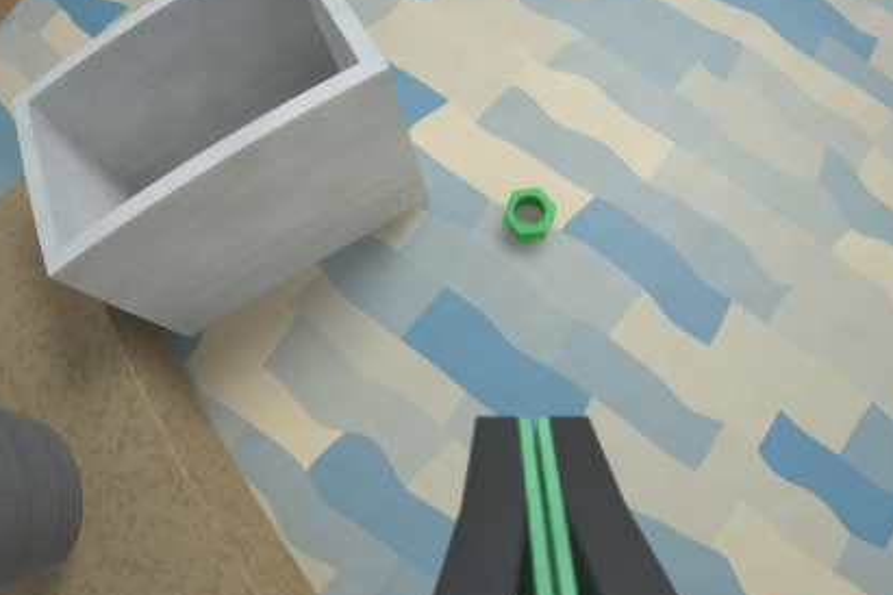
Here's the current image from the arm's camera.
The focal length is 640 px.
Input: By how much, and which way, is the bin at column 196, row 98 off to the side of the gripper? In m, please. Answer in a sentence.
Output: Lining my fingers up with the bin at column 196, row 98 takes a sideways move of 0.101 meters to the left.
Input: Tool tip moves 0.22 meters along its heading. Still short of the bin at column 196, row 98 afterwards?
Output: No
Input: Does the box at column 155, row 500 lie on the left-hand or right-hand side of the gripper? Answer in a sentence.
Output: With respect to the fingers, the box at column 155, row 500 is located on the left.
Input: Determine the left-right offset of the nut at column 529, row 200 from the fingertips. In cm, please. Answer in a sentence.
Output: The lateral offset of the nut at column 529, row 200 from the gripper fingertips is 1.4 centimeters to the right.
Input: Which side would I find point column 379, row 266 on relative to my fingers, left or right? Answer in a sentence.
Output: For alignment with point column 379, row 266, the direction of travel is left.
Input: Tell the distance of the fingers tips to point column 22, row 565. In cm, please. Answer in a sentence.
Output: The straight-line distance between the gripper tips and point column 22, row 565 is 14.6 centimeters.
